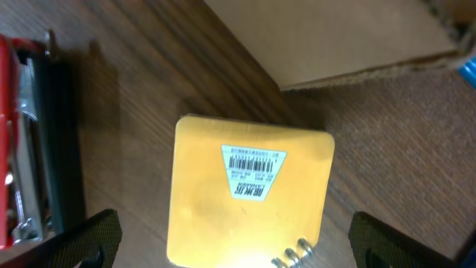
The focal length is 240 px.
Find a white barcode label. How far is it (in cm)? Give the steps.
Position in the image: (251, 170)
Edges: (248, 199), (254, 148)
Span in pixels = sqrt((254 - 248)^2 + (199 - 148)^2) = 51 px
Physical span: about 2.6 cm
Depth = focal length * physical span / span in pixels = 240 * 2.6 / 51 = 12.2 cm
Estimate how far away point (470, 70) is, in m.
0.12
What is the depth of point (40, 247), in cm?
6.3
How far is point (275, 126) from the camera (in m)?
0.12
